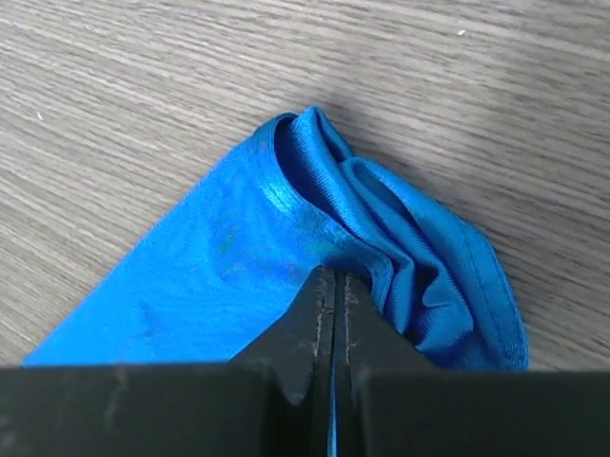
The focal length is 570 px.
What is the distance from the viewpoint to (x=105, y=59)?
18.9 centimetres

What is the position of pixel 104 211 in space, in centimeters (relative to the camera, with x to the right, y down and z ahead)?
(-7.2, -0.6, 20.9)

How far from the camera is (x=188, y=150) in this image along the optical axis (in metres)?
0.179

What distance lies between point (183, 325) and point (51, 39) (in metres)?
0.109

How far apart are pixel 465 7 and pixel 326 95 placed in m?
0.042

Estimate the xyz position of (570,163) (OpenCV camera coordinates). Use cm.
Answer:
(5.8, -1.4, 11.9)

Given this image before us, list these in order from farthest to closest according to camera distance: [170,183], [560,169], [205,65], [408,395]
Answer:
[170,183]
[205,65]
[560,169]
[408,395]

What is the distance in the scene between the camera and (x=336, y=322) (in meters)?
0.107

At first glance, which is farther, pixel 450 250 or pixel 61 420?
pixel 450 250

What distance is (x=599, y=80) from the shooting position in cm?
11.2

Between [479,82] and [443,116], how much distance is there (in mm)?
11

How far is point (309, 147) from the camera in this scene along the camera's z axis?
0.462ft

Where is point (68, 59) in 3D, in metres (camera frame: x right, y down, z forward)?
(-0.081, -0.058, 0.199)

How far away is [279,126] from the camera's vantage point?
0.148 m

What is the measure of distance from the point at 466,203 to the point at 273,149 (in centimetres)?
5.0

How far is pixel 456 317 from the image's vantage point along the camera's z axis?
0.440 feet

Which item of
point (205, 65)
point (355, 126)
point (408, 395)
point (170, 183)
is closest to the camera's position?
point (408, 395)

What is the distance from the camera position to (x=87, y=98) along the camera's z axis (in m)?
0.199

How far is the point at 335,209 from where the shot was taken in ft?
0.456

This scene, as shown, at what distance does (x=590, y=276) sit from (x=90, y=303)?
0.566ft

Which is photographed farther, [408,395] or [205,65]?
[205,65]

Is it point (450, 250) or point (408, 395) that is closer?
point (408, 395)
